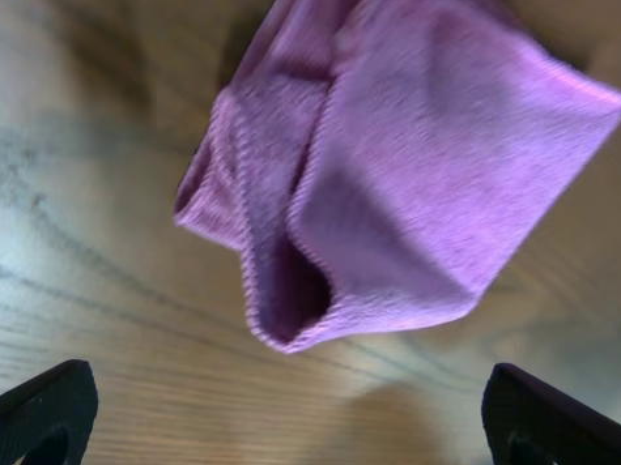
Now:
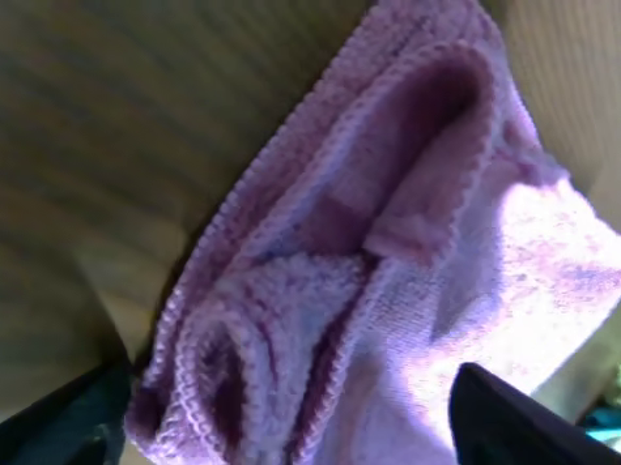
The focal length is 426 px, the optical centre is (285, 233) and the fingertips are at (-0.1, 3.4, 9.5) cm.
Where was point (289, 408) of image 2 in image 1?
[280, 158]
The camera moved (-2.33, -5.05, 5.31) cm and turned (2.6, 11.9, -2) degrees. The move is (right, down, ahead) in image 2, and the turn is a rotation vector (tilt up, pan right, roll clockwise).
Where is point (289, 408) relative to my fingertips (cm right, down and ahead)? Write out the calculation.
Same point in image 1: (280, 158)
Lens distortion: small
With the camera's turn undone = (280, 158) rotated by (-2.6, -11.9, 2) degrees = (193, 175)
Shift in y = 175 - 408 = -233 px
Pixels from centre = 175 - 233 = -58 px
Depth = (focal length * move down - pixels from centre * move ahead) / shift = (426 * (-5.05) - (-58) * 5.31) / (-233) = (-2151.3 - (-307.98)) / (-233) = -1843.32 / (-233) = 7.9 cm
Right of the camera = (x - centre x) * depth / focal length = (289 - 285) * 7.9 / 426 = 0.1 cm
Down from the camera = (y - centre y) * depth / focal length = (408 - 233) * 7.9 / 426 = 3.2 cm
From the fingertips = (right, down, depth) - fingertips = (0.1, 3.2, 7.9) - (-0.1, 3.4, 9.5) = (0.2, -0.2, -1.6) cm
Between the fingers? yes
